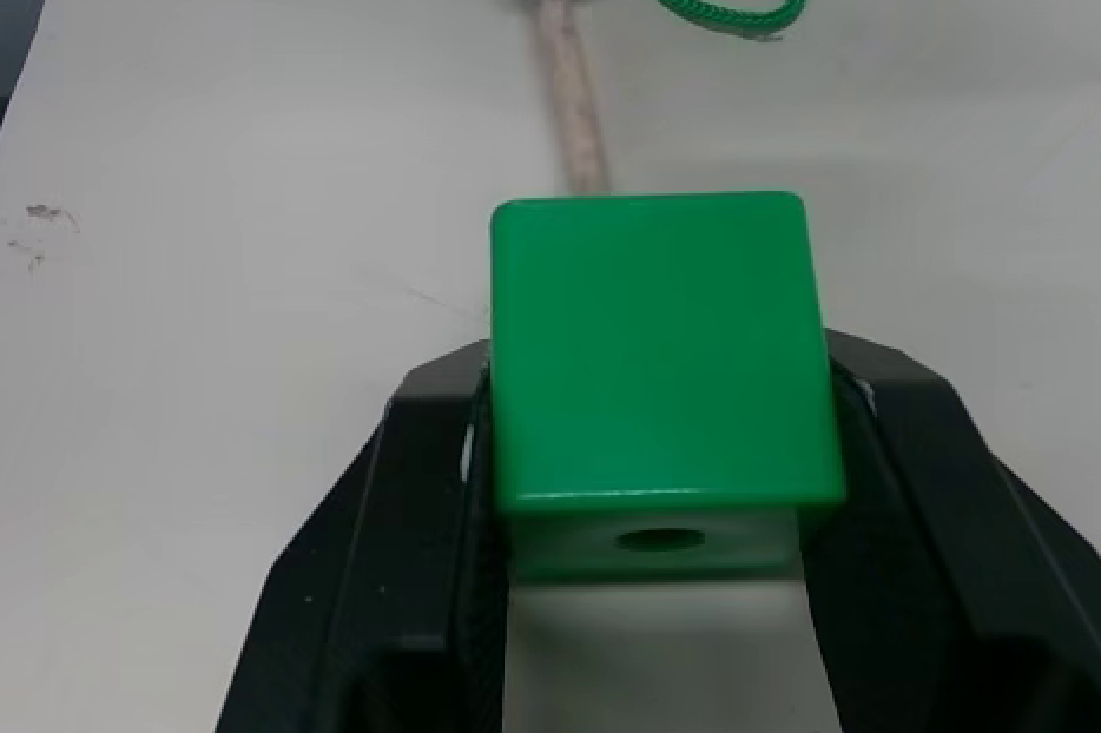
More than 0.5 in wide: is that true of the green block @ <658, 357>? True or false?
True
